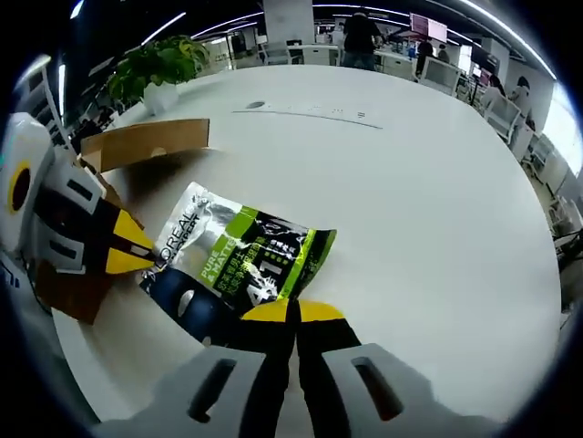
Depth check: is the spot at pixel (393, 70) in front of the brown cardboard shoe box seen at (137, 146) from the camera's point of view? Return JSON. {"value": false}
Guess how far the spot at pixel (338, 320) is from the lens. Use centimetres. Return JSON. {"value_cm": 8}
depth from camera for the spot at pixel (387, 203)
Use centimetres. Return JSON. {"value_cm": 17}
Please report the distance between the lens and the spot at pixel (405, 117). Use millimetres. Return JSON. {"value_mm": 287}
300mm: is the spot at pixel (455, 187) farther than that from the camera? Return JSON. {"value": false}
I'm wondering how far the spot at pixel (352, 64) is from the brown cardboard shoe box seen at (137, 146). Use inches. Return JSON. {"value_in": 108}
